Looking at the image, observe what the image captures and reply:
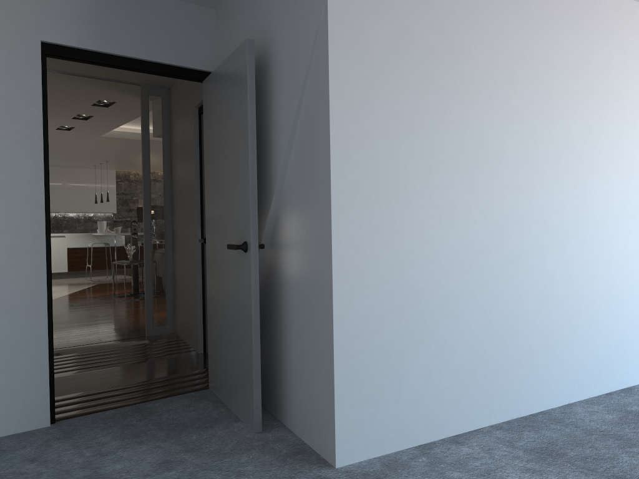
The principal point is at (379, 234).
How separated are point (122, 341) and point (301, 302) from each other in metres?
3.33

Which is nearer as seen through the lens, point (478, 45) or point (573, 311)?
point (478, 45)

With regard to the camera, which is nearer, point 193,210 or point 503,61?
point 503,61

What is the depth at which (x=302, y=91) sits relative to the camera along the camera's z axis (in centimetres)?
262

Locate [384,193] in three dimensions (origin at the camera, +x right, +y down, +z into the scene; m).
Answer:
(0.02, -0.19, 2.54)

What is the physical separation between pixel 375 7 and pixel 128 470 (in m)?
2.35

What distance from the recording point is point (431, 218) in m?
2.69

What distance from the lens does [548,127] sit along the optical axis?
10.3ft

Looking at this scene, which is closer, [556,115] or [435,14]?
[435,14]

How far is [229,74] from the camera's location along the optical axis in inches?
121

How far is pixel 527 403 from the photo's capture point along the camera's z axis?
3.05 m

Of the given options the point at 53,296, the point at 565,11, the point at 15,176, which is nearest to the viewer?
the point at 15,176

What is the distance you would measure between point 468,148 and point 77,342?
4387 mm

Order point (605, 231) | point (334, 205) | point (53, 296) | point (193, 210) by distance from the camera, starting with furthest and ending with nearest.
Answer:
point (53, 296), point (193, 210), point (605, 231), point (334, 205)

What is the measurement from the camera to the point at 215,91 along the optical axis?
334cm

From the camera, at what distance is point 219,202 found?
10.9 ft

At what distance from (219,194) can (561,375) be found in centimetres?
228

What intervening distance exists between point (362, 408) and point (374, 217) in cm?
87

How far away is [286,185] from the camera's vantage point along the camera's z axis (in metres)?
2.85

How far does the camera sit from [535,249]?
10.1 ft

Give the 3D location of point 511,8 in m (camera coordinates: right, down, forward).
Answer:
(0.71, -1.22, 2.97)

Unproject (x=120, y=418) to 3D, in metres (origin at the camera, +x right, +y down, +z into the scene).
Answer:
(-1.47, 1.04, 3.10)

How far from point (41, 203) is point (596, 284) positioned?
3.22m
